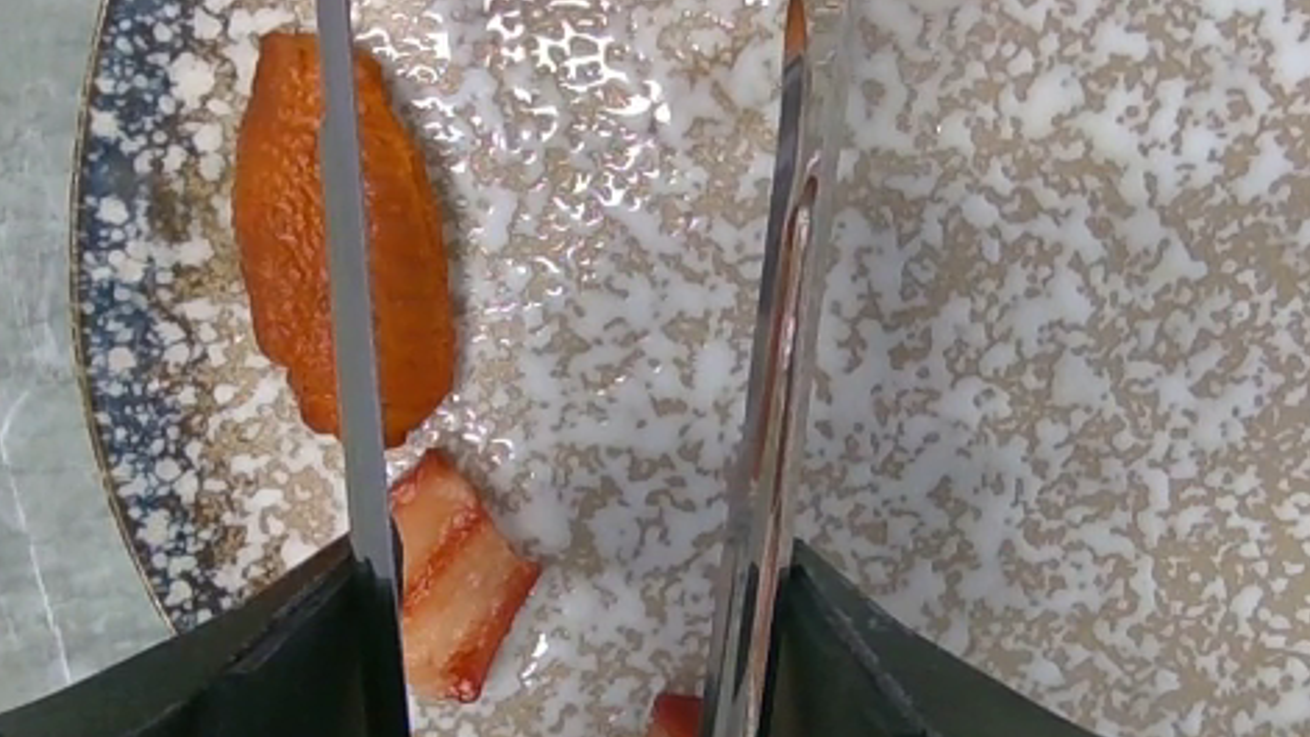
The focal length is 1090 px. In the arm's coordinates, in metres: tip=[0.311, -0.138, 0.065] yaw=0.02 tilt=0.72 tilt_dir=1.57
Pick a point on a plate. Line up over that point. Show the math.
Plate: at (1161, 443)
Spot straight below the gripper: (587, 482)
Error right in the image ≈ 0.101 m
Error up in the image ≈ 0.008 m
Image right, in the arm's axes = (cos(yaw), sin(yaw)) = (cos(0.02), sin(0.02)) = (1.000, 0.020)
Image up, in the arm's axes = (-sin(yaw), cos(yaw)) = (-0.020, 1.000)
Move = error right × image right + error up × image up = 0.101 × (1.000, 0.020) + 0.008 × (-0.020, 1.000) = (0.101, 0.010) m
Goal = tip + move = (0.311, -0.138) + (0.101, 0.010) = (0.412, -0.128) m
Distance to move = √(0.101² + 0.010²) = 0.101 m
Lined up to begin with (within 0.02 m)? 0.101 ≥ 0.02, so no
